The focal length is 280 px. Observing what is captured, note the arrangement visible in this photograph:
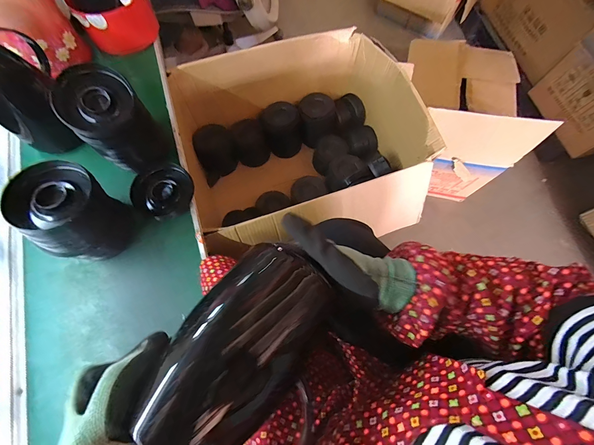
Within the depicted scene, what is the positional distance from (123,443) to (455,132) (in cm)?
113.5

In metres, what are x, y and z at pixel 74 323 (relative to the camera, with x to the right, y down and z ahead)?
(-0.401, 0.181, 0.502)

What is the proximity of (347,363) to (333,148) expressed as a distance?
0.722m

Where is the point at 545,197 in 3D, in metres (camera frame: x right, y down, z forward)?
(1.313, -0.134, 1.478)

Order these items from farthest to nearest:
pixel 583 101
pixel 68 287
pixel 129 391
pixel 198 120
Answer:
pixel 583 101
pixel 198 120
pixel 68 287
pixel 129 391

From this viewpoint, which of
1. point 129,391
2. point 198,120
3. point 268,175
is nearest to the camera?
point 129,391

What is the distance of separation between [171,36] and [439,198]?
5.362 feet

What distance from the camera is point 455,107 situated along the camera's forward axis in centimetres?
118.4

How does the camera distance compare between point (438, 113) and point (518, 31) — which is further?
point (518, 31)

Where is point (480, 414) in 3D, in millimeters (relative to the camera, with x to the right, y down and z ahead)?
(141, 149, 216)

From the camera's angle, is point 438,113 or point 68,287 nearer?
point 68,287

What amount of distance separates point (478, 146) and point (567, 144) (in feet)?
2.373

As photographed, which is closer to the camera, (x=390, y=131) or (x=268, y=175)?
(x=390, y=131)

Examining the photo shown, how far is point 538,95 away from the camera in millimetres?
1502

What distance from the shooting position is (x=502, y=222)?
55.86 inches

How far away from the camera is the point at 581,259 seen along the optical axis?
133.1cm

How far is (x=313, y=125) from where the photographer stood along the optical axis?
3.202ft

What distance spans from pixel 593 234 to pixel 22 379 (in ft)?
6.630

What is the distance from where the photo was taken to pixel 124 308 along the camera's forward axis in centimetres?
52.9

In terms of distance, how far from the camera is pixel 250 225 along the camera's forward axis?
617mm

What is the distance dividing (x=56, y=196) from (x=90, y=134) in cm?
13.3

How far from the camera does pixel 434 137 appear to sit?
71.0cm

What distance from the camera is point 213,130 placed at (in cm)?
94.1
